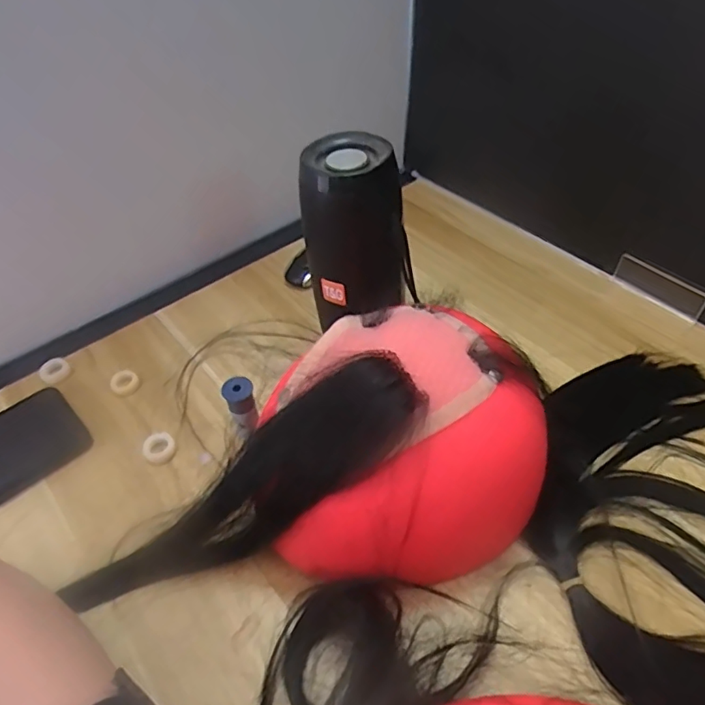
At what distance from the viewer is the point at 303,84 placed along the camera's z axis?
0.50 meters

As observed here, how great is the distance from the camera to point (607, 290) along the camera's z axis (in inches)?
20.37

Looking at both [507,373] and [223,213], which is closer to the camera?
[507,373]

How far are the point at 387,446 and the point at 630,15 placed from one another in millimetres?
496

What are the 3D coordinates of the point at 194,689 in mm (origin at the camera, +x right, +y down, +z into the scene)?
(-88, 188, 304)

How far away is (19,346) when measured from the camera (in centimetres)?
46.6

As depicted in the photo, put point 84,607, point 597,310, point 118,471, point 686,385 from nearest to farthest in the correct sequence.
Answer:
point 84,607
point 118,471
point 686,385
point 597,310

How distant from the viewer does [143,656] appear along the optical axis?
0.32 m

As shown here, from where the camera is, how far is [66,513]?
37.9 cm

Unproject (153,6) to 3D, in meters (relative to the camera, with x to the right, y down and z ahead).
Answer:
(-0.112, -0.195, 0.307)

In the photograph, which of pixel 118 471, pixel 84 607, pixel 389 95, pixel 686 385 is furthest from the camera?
pixel 389 95

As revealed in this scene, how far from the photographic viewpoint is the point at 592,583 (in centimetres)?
32.2

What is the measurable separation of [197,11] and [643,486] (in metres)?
0.44

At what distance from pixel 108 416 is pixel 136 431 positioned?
0.03 meters

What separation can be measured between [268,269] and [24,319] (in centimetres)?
21.9

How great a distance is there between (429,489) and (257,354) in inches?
9.82

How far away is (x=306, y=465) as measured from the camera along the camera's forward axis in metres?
0.29

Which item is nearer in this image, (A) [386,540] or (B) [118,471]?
(A) [386,540]

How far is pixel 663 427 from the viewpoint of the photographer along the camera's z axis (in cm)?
40.8

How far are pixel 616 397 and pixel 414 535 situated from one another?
9.12 inches

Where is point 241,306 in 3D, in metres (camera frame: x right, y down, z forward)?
(-0.105, -0.044, 0.516)

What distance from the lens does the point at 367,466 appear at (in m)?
0.28
